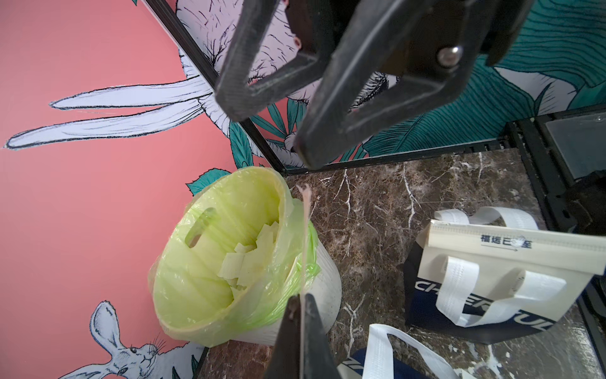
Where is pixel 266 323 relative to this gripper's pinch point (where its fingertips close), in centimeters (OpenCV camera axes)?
(-4.2, 12.2, 18.6)

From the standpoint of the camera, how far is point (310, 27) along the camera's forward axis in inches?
4.07

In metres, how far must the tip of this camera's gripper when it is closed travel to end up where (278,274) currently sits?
0.181

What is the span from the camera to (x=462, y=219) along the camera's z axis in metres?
0.228

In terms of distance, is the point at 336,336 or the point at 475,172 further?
the point at 475,172

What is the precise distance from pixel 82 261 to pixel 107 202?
0.114m

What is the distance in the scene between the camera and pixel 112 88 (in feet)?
1.593

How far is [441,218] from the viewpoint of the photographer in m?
0.235

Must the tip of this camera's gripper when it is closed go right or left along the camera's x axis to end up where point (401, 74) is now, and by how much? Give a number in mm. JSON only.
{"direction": "right", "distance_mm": 52}

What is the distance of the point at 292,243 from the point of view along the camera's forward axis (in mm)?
283

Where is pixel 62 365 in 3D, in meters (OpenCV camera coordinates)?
(-0.421, 0.306, 0.381)

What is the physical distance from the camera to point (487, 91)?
0.491m

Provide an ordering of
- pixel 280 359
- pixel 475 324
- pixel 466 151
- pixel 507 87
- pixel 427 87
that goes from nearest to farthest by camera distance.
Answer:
pixel 280 359 < pixel 427 87 < pixel 475 324 < pixel 507 87 < pixel 466 151

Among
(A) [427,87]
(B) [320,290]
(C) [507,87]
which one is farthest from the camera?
(C) [507,87]

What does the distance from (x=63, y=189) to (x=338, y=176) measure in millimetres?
662

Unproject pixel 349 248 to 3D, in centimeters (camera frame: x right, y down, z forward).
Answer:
(13.2, 15.5, 54.3)

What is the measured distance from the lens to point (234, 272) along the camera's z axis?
493 millimetres

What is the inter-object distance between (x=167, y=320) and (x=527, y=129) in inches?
31.56

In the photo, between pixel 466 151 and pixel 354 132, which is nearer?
pixel 354 132

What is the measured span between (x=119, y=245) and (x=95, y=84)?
13.11 inches

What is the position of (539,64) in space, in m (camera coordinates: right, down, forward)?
(0.492, -0.227, 0.430)

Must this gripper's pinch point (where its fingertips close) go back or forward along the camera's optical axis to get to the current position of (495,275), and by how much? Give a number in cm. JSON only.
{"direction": "forward", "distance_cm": 11.1}

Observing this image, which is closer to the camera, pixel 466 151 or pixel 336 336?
pixel 336 336

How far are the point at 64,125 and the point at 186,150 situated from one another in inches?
9.40

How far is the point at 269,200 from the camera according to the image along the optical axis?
0.472m

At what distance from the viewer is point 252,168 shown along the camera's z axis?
1.349 ft

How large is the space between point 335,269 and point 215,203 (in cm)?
30.7
